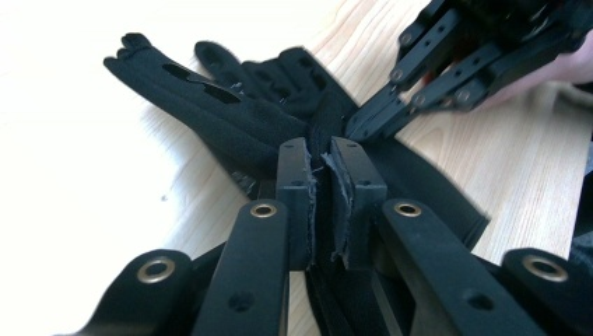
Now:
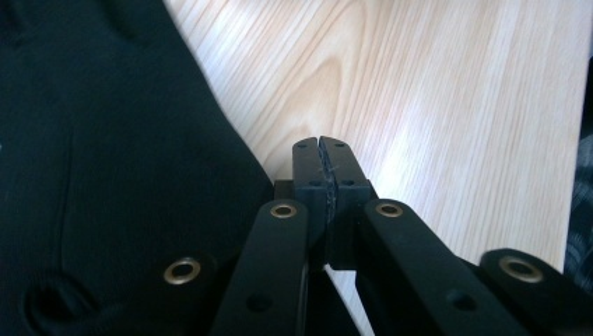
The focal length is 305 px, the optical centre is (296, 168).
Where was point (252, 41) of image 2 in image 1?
hidden
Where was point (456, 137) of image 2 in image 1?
[502, 191]
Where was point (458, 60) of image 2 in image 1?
[505, 149]
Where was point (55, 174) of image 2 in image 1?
hidden
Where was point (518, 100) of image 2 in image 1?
[539, 180]
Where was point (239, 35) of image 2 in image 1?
hidden
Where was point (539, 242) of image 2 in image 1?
hidden
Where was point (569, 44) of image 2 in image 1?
[572, 156]
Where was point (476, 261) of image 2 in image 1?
hidden
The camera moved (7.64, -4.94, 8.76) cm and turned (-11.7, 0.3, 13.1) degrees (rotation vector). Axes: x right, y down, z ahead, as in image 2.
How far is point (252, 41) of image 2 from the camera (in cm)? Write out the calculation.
Match in image 1: hidden, so can't triangulate
Estimated depth ≈ 13.4 cm
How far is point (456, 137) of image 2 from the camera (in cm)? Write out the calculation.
Match in image 1: (502, 191)
Lens distortion: small
Without the rotation = (502, 191) rotated by (11.7, -0.3, -13.1) degrees = (497, 81)
Disparity in y = 81 - 137 = -56 px
Pixels from centre = 81 - 168 = -87 px
Depth = (focal length * move down - pixels from centre * move ahead) / disparity = (305 * (-4.94) - (-87) * 8.76) / (-56) = (-1506.7 - (-762.12)) / (-56) = -744.58 / (-56) = 13.3 cm
